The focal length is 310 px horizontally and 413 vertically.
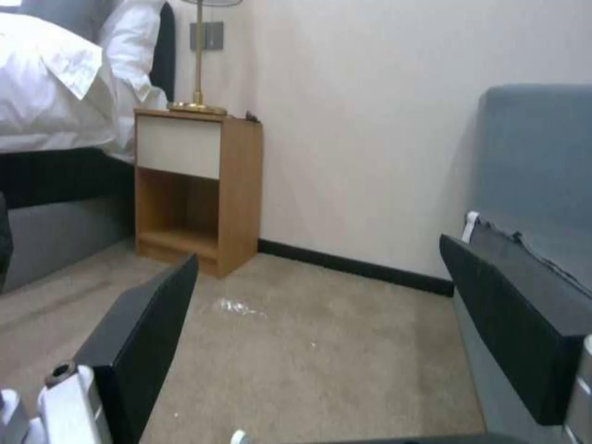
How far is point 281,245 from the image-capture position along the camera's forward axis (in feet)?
4.49

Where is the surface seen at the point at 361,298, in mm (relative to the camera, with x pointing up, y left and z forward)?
(-214, -235, 1094)

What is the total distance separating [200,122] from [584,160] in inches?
45.53

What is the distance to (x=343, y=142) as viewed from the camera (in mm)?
1234

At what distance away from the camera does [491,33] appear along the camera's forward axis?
1024 millimetres

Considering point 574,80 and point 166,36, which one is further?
point 166,36

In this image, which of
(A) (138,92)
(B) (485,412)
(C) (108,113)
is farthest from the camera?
(A) (138,92)

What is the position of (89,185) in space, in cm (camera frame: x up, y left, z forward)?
(9.2, 76.3, 110.9)

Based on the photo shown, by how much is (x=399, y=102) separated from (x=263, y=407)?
0.94 meters

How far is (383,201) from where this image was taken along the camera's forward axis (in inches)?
47.62

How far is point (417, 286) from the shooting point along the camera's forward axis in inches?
47.20

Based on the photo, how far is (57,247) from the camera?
40.02 inches

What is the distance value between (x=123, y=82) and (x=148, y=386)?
134.8 cm

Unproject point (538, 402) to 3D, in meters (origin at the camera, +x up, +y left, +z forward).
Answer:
(-0.036, -0.063, 0.079)

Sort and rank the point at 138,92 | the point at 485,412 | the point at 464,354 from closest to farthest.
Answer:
1. the point at 485,412
2. the point at 464,354
3. the point at 138,92

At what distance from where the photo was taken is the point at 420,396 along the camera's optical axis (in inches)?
26.77

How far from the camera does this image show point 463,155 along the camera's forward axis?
1.10m

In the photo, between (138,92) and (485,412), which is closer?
(485,412)

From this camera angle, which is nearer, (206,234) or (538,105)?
(538,105)

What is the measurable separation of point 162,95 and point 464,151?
128.8 cm

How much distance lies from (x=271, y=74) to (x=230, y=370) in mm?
948

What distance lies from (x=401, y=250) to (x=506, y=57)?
0.62 metres

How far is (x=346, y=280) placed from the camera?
3.976ft
